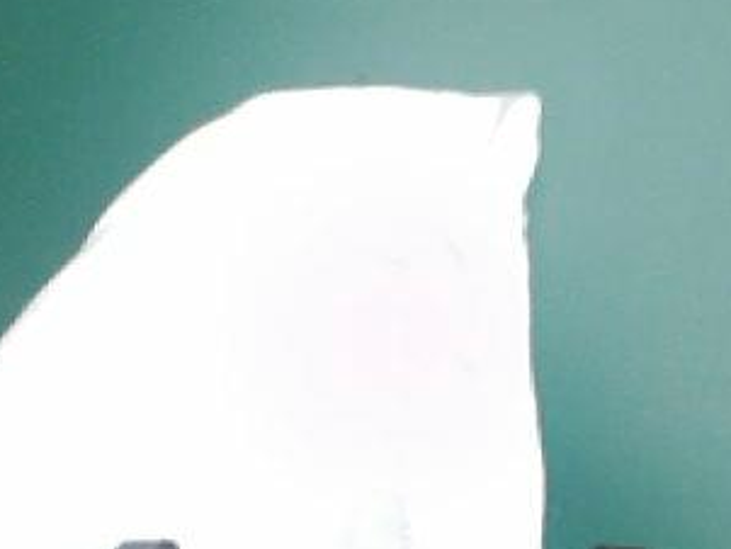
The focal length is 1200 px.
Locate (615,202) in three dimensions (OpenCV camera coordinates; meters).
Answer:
(0.042, -0.012, 0.201)

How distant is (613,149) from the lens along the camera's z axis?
0.661 ft

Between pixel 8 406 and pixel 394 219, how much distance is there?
0.074 m

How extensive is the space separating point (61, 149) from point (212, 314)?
0.040 metres

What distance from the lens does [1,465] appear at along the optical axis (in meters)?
0.206

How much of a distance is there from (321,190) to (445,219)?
2.2 cm

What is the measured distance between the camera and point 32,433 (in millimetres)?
206

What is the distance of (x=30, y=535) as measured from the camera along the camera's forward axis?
0.666ft

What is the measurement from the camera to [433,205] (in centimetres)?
20.1

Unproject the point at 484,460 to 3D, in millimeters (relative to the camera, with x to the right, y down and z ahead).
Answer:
(20, 31, 197)

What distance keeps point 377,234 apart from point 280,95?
0.098ft

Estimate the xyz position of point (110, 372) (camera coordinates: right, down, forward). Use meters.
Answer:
(-0.044, 0.017, 0.205)

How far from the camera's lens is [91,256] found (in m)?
0.208

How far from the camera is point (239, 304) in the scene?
7.97 inches

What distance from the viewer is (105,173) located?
210mm

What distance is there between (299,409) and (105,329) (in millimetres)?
37

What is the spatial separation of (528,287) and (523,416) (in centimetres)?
2.2

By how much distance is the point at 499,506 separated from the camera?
19.7cm
